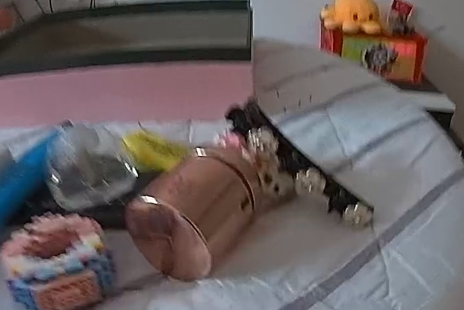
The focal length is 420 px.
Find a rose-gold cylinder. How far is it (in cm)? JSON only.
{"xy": [199, 206], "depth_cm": 17.8}
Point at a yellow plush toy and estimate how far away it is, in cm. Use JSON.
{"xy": [354, 13], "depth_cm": 110.5}
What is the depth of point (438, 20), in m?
1.24
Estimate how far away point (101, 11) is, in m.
0.49
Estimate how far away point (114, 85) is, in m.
0.31
